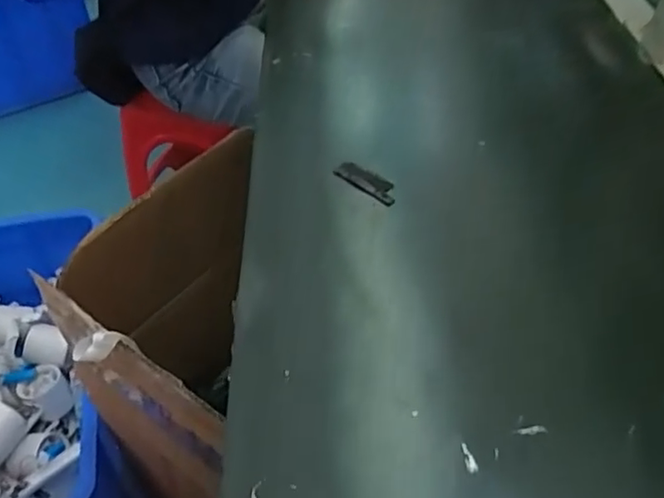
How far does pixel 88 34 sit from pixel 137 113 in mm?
145

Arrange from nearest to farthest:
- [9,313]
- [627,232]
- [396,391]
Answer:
1. [396,391]
2. [627,232]
3. [9,313]

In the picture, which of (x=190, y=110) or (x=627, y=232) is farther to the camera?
(x=190, y=110)

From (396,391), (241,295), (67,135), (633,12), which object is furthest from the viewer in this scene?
(67,135)

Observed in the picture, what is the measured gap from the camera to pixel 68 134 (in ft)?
5.512

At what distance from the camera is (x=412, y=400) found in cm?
27.4

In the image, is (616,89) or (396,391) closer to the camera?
(396,391)

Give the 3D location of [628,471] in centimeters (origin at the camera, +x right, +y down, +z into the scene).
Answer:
(12.4, 9.3, 25.1)

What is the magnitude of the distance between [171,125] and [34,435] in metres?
0.529

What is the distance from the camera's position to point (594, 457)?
0.835 feet

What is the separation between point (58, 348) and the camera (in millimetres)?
849

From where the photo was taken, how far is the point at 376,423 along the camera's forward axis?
269 millimetres

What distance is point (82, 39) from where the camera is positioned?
3.398 ft

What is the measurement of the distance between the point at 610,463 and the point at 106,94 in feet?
3.353

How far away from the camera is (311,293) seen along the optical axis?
31.7 centimetres

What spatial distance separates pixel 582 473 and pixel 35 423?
30.28 inches

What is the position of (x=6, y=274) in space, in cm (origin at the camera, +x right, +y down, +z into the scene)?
(-54.1, 4.3, 100.3)

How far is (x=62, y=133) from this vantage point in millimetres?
1686

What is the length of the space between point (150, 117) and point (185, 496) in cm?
66.2

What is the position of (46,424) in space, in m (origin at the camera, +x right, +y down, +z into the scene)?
(-0.389, 0.239, 0.823)

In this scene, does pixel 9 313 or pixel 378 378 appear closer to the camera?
pixel 378 378

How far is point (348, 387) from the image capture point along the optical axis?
0.282 m

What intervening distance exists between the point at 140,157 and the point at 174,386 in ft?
2.539
